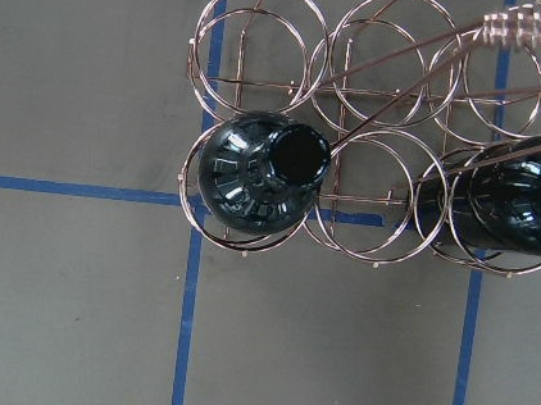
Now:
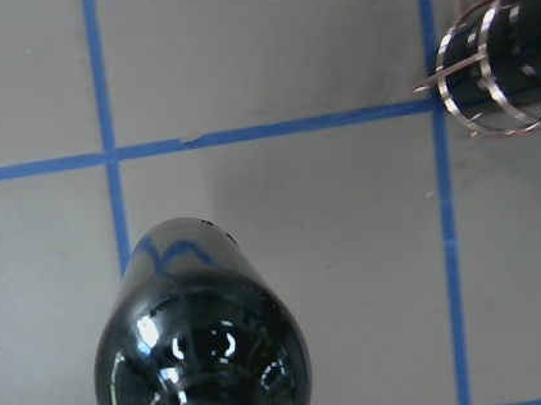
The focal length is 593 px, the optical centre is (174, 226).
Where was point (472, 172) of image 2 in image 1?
[218, 267]
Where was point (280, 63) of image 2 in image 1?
[76, 132]
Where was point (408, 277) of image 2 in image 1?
[144, 344]
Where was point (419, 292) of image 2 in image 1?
[151, 360]
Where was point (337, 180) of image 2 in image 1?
[102, 245]
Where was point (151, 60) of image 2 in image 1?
out of view
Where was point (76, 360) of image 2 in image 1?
out of view
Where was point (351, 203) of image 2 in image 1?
[110, 268]
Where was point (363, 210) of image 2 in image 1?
[118, 277]
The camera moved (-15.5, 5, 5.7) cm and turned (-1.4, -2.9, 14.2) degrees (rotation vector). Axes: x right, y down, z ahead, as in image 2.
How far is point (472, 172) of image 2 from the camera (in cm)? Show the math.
In image 1: (218, 267)
Lens distortion: small
With the camera's turn undone = (218, 267) rotated by (1.4, 2.9, -14.2) degrees = (255, 237)
Parallax in x = 255 - 472 = -217 px
Pixels from centre = 255 - 174 = 81 px
Depth = (focal length · move right - pixels from centre · move ahead) / parallax = (593 · (-15.5) - 81 · 5.7) / (-217) = (-9191.5 - 461.7) / (-217) = -9653.2 / (-217) = 44.5 cm
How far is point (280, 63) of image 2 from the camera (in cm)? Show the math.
In image 1: (76, 132)
Lens distortion: small
With the camera's turn undone = (76, 132) rotated by (1.4, 2.9, -14.2) degrees = (84, 141)
Parallax in x = 84 - 280 = -196 px
Pixels from centre = 84 - 174 = -90 px
Depth = (focal length · move right - pixels from centre · move ahead) / parallax = (593 · (-15.5) - (-90) · 5.7) / (-196) = (-9191.5 - (-513)) / (-196) = -8678.5 / (-196) = 44.3 cm
